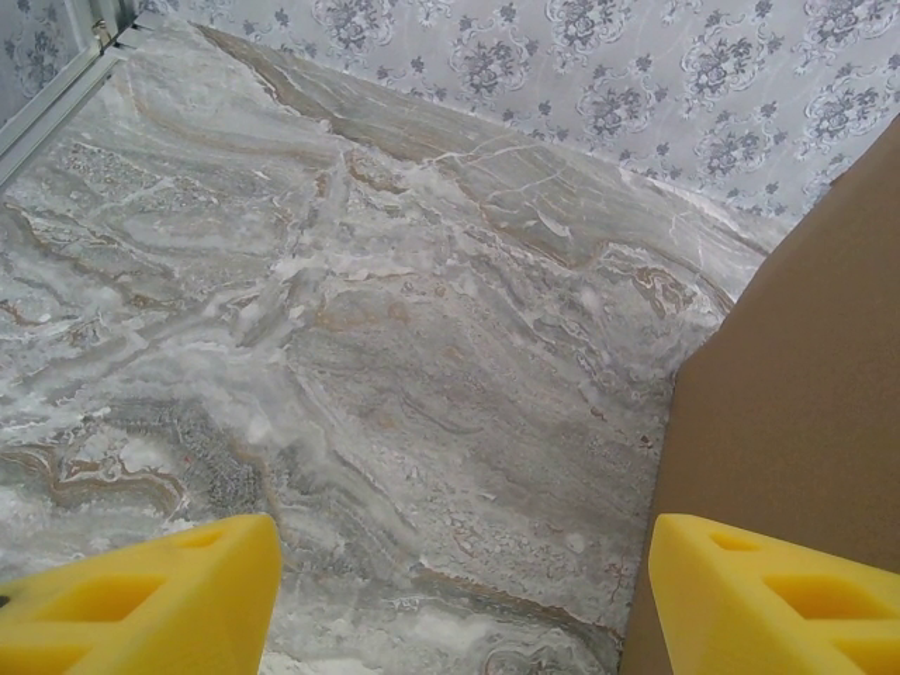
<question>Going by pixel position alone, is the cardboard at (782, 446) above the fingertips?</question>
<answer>yes</answer>
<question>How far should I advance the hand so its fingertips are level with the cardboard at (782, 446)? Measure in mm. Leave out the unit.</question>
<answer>111</answer>
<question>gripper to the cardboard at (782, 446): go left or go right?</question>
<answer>right</answer>
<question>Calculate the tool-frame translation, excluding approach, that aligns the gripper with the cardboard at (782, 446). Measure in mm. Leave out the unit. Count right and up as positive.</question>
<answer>(128, -62)</answer>
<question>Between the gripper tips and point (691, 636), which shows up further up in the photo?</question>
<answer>the gripper tips</answer>
